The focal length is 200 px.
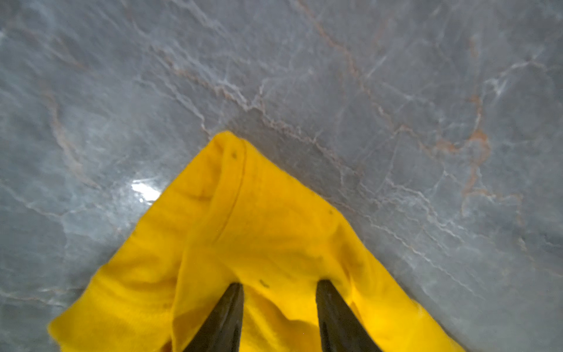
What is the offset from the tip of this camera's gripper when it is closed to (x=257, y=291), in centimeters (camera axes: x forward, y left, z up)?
(-0.5, 1.0, 0.1)

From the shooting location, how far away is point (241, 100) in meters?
0.065

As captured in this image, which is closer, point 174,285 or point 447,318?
point 174,285

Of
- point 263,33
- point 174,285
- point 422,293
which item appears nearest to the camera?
point 263,33

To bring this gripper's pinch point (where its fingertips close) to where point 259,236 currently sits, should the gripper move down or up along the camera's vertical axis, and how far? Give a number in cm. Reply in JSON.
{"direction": "up", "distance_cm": 2.8}

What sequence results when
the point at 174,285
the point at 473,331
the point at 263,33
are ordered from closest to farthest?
the point at 263,33 < the point at 174,285 < the point at 473,331

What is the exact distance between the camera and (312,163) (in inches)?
2.98

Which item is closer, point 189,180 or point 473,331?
point 189,180

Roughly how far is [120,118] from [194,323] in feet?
0.256

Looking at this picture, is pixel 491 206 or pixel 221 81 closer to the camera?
pixel 221 81

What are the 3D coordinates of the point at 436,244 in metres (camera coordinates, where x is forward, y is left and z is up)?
(0.101, -0.080, -0.033)

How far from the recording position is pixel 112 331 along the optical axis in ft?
0.251

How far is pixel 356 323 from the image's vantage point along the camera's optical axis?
66mm

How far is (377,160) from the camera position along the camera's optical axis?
3.12 inches

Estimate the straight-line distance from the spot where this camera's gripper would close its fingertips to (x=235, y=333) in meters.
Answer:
0.026

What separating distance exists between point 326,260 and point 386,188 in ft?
0.131

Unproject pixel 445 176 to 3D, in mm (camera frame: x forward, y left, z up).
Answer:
(87, -73, 0)

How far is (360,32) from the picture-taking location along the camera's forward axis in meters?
0.062

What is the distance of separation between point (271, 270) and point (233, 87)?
70mm

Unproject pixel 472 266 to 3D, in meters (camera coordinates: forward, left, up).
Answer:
(0.112, -0.110, -0.048)

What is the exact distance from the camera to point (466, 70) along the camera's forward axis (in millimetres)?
71

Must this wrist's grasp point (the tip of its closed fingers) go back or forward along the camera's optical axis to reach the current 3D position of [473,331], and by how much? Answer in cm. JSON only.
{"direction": "forward", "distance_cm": 4.6}

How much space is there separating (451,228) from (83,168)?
6.22 inches

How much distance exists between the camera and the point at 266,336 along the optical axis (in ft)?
0.321

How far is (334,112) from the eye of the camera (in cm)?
7.0

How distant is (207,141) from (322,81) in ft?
0.142

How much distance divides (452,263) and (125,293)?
15.9cm
